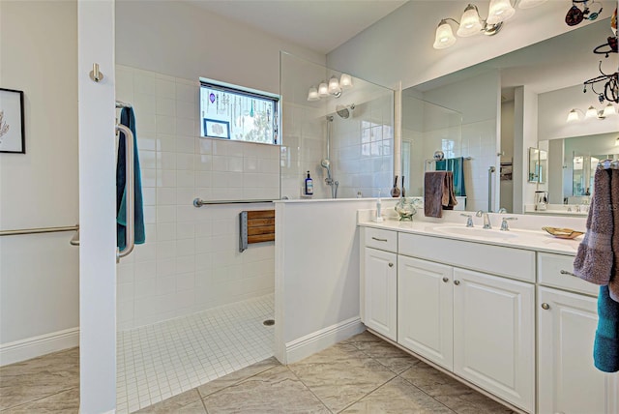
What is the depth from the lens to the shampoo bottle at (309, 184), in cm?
210.6
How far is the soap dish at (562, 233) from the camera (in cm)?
143.9
